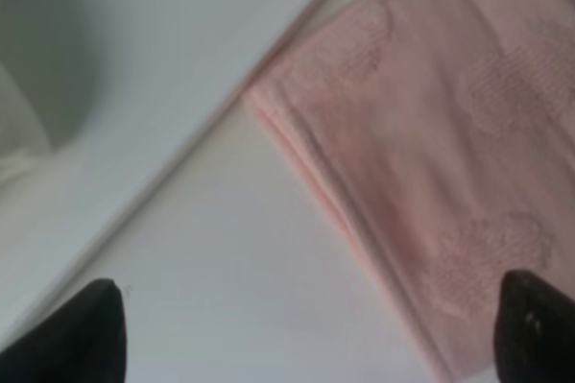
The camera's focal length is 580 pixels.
### which way to nudge the arm for the tray seen at 170,37, left or right
Tell me briefly.
Going by the photo, left.

### What is the vertical displacement of the tray seen at 170,37 from the gripper axis in the tool frame (cm)? Answer in a sentence.
Shift 2.8 cm up to line up.

### How deep is the tray seen at 170,37 relative to the fingertips, in the gripper's pointing direction (cm)? Tell me briefly.
13.0 cm along the approach axis.

